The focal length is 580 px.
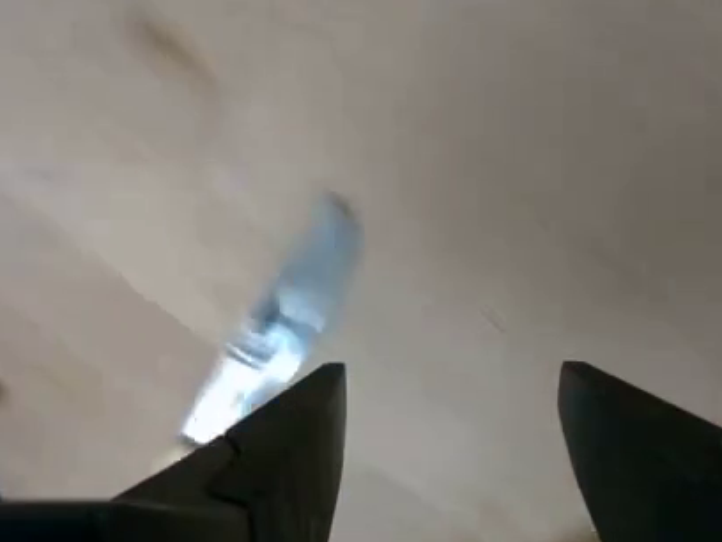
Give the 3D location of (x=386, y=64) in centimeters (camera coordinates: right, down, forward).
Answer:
(0.6, -4.5, 12.5)

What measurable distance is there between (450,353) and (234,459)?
9.2cm

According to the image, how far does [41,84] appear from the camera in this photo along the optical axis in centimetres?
17.3

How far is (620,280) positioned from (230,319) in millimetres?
115

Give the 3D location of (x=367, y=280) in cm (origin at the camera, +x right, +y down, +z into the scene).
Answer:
(0.2, 0.3, 15.2)

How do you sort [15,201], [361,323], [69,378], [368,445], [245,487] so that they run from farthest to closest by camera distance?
1. [69,378]
2. [15,201]
3. [368,445]
4. [361,323]
5. [245,487]

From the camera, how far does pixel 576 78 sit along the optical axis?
109 mm

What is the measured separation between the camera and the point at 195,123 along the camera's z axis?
0.507ft

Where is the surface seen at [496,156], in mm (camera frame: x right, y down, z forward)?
(29, -25, 123)

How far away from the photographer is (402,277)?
0.147 meters

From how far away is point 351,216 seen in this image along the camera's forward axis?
0.478 feet

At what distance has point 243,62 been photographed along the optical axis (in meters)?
0.140

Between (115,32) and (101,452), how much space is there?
0.598 ft

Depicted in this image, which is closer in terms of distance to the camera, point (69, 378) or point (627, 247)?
point (627, 247)

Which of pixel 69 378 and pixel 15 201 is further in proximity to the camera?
pixel 69 378

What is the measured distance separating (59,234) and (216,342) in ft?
0.219

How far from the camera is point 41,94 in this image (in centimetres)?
17.5

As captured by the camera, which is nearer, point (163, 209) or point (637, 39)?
point (637, 39)

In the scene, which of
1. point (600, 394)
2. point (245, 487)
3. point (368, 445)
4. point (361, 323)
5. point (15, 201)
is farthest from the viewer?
point (15, 201)

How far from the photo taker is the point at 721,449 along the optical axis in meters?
0.066

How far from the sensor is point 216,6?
0.449ft

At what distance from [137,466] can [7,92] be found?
0.154 m

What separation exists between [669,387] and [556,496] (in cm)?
4.9
